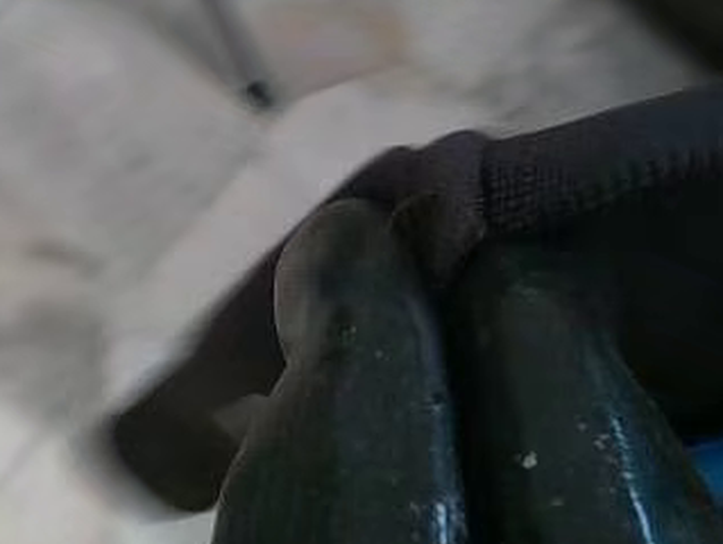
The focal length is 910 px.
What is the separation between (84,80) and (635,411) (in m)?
0.900

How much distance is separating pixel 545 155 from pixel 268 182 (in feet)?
2.665

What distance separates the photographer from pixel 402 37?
101.0 centimetres

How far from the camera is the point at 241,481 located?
0.206ft

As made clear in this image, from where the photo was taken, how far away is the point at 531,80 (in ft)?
3.379

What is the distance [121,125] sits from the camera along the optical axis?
879 millimetres

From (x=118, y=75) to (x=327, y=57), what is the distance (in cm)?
22.1

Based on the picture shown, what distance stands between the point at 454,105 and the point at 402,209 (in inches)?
36.23

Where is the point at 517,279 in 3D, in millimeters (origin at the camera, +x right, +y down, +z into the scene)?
(13, 1, 74)

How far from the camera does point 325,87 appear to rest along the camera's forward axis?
3.126ft

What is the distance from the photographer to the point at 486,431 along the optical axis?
63mm

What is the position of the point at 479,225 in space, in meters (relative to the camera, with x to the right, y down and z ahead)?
(0.010, -0.004, 0.081)

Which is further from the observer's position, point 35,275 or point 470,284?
point 35,275

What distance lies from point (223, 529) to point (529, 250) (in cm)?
3.4

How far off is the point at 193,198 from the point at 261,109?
126 mm

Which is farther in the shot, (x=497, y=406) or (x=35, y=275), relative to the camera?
(x=35, y=275)

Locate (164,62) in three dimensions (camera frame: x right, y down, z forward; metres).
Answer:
(-0.203, -0.215, 0.921)

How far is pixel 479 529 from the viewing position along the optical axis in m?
0.059

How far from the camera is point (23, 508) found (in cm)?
71.1

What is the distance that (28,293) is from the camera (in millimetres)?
793
